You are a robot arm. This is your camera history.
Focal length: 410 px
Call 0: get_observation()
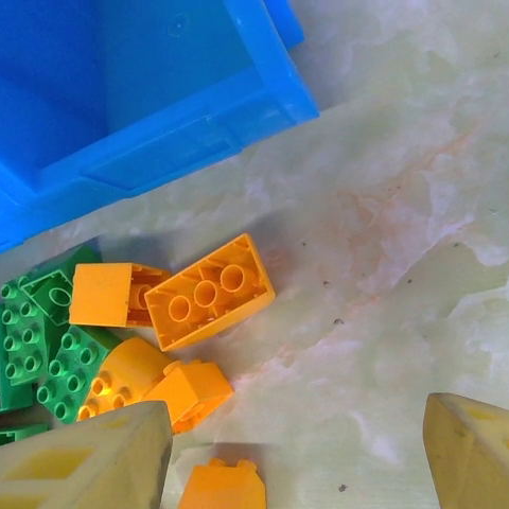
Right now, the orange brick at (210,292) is 0.119 m from the gripper tips.
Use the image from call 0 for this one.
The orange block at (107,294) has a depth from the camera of 0.207 m.
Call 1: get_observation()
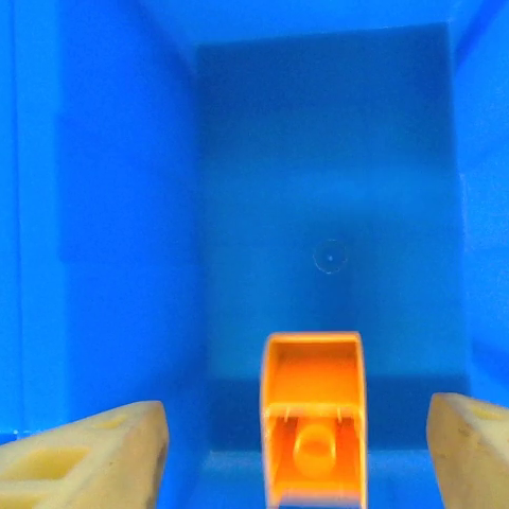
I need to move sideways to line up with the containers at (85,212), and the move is 0.056 m to the left.
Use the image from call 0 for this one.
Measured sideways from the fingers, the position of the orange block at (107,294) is 0.093 m to the left.
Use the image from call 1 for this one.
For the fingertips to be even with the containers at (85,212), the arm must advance 0.034 m.
